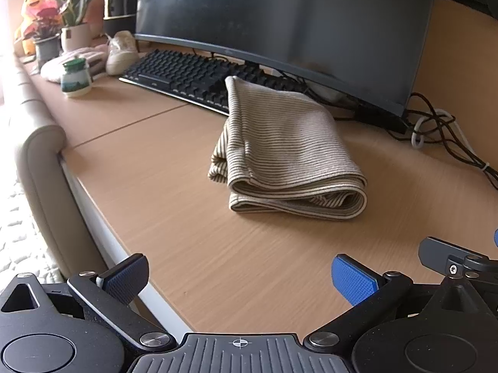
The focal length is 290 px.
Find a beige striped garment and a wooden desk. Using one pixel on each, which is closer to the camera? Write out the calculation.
Beige striped garment: pixel (284, 156), depth ≈ 32.0 cm
Wooden desk: pixel (238, 260), depth ≈ 27.0 cm
Depths: 27.0 < 32.0
Closer: wooden desk
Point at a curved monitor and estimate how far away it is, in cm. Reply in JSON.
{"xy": [276, 3], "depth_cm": 40.7}
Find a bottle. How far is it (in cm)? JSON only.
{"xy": [75, 78], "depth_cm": 54.3}
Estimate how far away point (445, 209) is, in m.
0.34
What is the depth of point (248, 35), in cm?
47.2
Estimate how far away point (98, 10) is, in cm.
94.5
